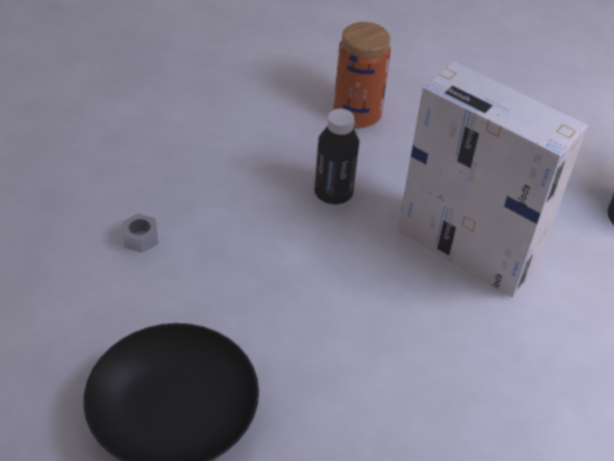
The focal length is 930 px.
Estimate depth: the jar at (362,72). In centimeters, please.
It's 116.2 centimetres away.

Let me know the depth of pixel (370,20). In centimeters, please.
Its depth is about 140.7 centimetres.

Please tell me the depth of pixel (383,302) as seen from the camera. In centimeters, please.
Roughly 103.6 centimetres from the viewpoint.

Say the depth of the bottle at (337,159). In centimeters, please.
Maybe 108.2 centimetres.

